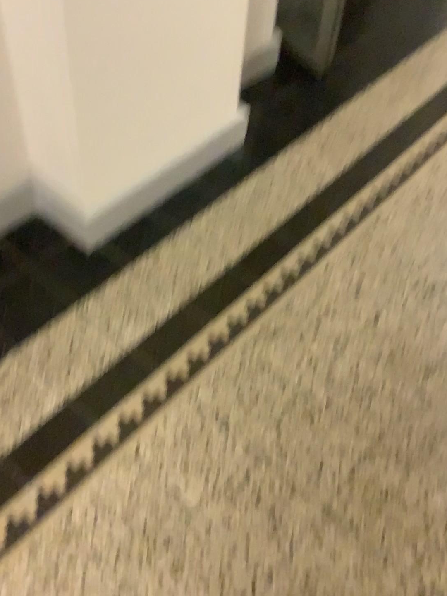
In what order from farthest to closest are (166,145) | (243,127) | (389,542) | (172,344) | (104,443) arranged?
(243,127)
(166,145)
(172,344)
(104,443)
(389,542)

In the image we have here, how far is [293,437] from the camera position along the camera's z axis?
1558 mm

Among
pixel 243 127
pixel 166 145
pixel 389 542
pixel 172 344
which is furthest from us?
pixel 243 127

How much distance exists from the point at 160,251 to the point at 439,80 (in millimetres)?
1185

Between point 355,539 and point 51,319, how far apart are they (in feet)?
3.03

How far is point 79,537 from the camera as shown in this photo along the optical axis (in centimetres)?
133

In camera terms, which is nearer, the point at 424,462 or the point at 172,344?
the point at 424,462

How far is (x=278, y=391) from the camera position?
64.6 inches

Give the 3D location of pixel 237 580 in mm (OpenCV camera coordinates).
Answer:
(28, 569, 1345)

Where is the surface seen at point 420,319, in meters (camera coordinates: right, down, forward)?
(0.52, 0.06, 1.76)

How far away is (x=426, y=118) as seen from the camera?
89.4 inches

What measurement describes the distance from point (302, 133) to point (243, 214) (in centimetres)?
32

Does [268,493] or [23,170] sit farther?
[23,170]

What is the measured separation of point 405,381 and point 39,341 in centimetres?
94

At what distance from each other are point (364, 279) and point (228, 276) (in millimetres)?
389

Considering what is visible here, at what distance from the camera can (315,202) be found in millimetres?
2009

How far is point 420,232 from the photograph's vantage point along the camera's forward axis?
1992 millimetres

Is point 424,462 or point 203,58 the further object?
point 203,58

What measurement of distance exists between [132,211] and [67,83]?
0.49 m

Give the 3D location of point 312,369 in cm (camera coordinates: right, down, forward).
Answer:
(22, 18, 168)

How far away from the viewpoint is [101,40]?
1504mm

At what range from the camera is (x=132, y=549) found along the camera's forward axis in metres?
1.33

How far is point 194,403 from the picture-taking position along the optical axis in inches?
63.8
